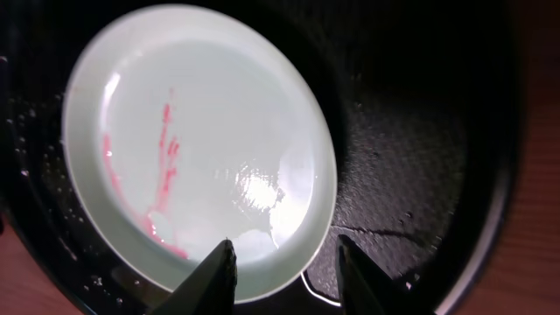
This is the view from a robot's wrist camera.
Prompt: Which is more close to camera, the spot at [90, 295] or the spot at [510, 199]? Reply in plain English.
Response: Looking at the spot at [90, 295] and the spot at [510, 199], what sits nearer the lens is the spot at [510, 199].

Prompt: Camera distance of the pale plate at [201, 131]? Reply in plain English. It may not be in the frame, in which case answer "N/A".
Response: The distance from the camera to the pale plate at [201, 131] is 17.8cm.

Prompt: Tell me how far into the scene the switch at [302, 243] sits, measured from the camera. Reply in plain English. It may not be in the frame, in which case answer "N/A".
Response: N/A

